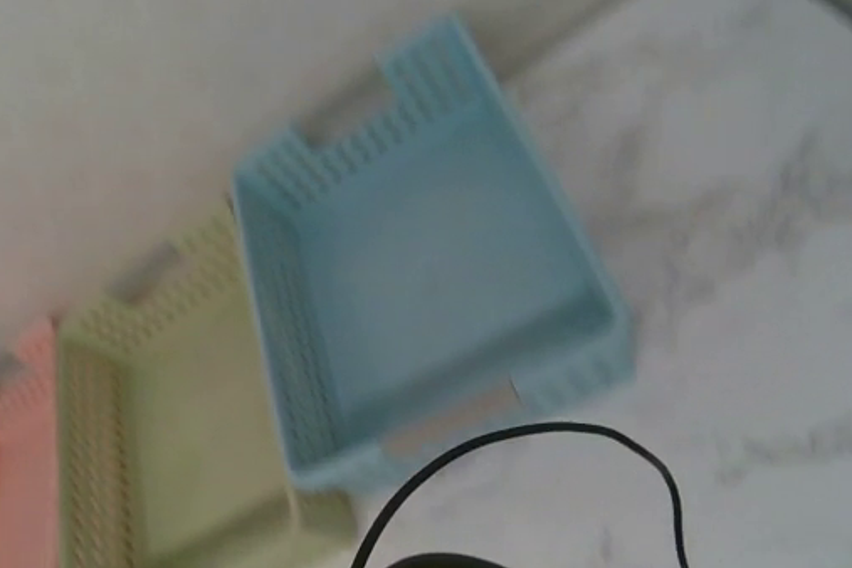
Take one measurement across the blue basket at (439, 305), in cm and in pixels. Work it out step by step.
Actual size ≈ 20.9 cm
Edges: (261, 334), (557, 186)
Size in the image = √((557 − 261)² + (334 − 186)²) = 331 px
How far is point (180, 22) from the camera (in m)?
0.45
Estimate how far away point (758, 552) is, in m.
0.33
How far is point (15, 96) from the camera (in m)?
0.46
